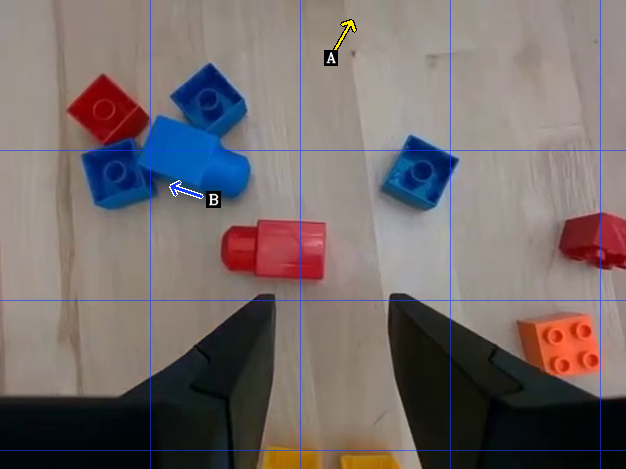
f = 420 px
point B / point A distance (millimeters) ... 158
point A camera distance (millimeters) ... 277
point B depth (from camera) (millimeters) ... 261
